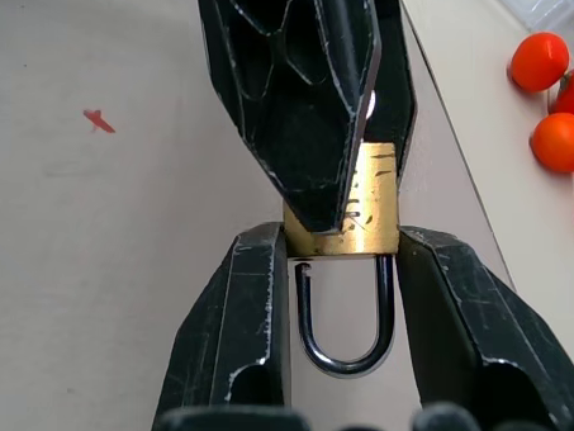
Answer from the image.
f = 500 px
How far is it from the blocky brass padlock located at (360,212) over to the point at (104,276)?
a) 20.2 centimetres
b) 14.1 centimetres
b

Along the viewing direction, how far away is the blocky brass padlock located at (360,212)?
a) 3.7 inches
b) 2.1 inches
a

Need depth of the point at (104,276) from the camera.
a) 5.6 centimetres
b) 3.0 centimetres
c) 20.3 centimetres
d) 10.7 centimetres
c

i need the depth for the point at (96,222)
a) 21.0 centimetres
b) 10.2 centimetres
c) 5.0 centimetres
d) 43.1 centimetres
a

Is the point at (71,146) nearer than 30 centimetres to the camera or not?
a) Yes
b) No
a

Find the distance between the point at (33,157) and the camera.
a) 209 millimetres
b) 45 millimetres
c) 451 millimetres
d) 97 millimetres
a

